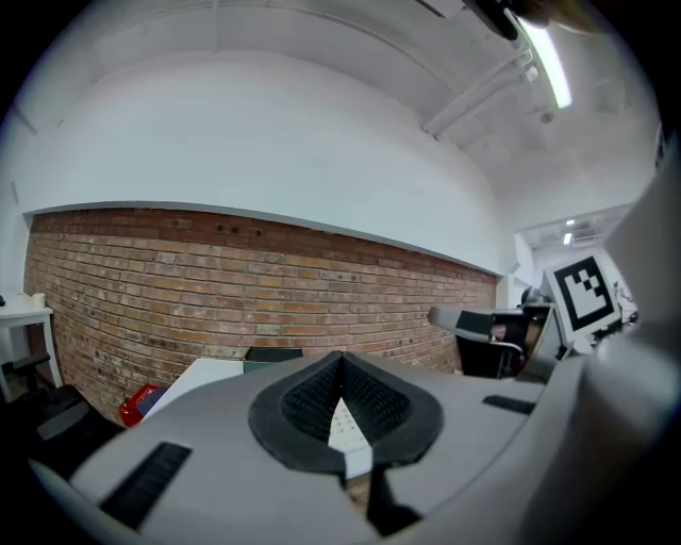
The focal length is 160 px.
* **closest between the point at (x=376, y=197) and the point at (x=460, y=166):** The point at (x=376, y=197).
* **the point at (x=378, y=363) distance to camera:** 9 cm.
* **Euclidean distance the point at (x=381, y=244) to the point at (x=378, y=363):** 100 cm.
